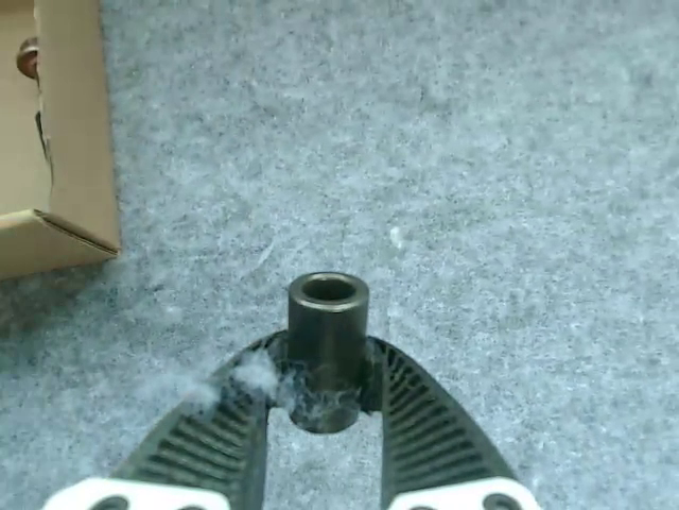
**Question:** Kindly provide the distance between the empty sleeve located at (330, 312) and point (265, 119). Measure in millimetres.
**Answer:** Roughly 136 millimetres in a straight line.

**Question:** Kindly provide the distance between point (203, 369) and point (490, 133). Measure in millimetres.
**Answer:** Roughly 154 millimetres in a straight line.

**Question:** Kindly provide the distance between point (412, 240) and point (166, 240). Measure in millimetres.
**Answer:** Roughly 103 millimetres in a straight line.

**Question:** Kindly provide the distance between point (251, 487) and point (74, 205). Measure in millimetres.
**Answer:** Roughly 131 millimetres in a straight line.

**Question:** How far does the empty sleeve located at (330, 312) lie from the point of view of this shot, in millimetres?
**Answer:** That's 101 millimetres.

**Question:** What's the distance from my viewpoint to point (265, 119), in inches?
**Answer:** The depth is 8.3 inches.

